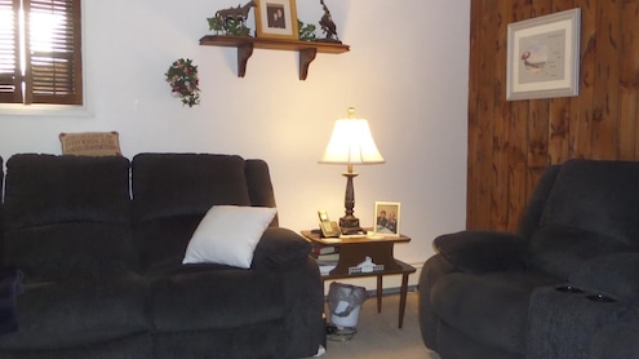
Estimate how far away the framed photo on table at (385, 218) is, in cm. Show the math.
Edge pixels: (387, 201), (387, 234)
True size ≈ 20.0 cm
Apparent size = 234 - 201 = 33 px
Focal length ≈ 610 px
Distance = focal length * true size / apparent size = 610 * 20.0 / 33 = 369.7 cm
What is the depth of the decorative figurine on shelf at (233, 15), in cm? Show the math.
Edge pixels: (207, 20), (254, 5)
True size ≈ 29.7 cm
Apparent size = sqrt((254 - 207)^2 + (20 - 5)^2) = 49 px
Distance = focal length * true size / apparent size = 610 * 29.7 / 49 = 369.7 cm
